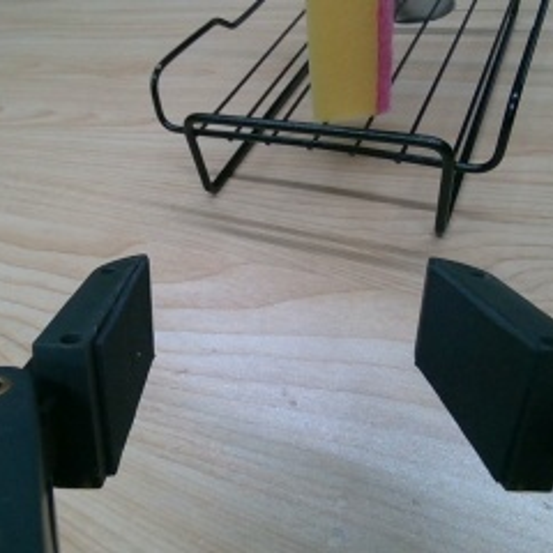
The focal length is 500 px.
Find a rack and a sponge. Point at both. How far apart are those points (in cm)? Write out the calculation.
Rack: at (395, 137), depth ≈ 17.1 cm
Sponge: at (349, 24), depth ≈ 17.2 cm
Gap across the image ≈ 4.2 cm
Depth gap = 17.2 - 17.1 = 0.1 cm
Distance = √(gap across the image² + depth gap²) = √(4.2² + 0.1²) = 4.2 cm
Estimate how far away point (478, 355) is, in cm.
8.2
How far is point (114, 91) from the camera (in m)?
0.342
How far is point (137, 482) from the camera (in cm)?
15.7
